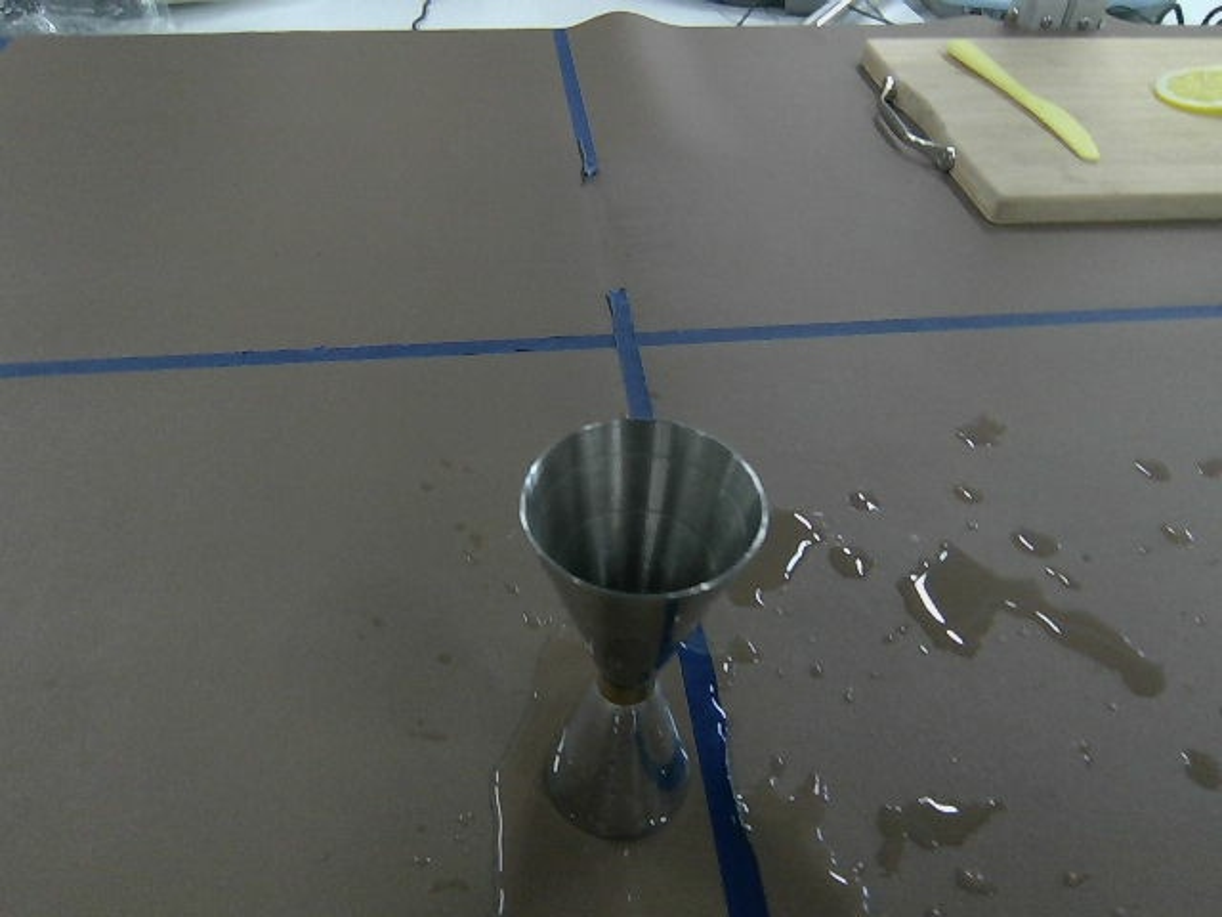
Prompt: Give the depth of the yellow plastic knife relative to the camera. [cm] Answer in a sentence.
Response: The camera is 53.7cm from the yellow plastic knife.

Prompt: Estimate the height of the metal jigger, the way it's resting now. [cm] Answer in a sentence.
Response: I'd say 11.4cm.

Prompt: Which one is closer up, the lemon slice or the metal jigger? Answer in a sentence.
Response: It's the metal jigger.

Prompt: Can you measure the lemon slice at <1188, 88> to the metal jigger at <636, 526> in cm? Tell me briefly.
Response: Straight line: 58.6cm.

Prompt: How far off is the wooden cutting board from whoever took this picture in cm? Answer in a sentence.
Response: The camera is 50.8cm from the wooden cutting board.

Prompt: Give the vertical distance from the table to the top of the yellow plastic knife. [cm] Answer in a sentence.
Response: It reaches 2.5cm.

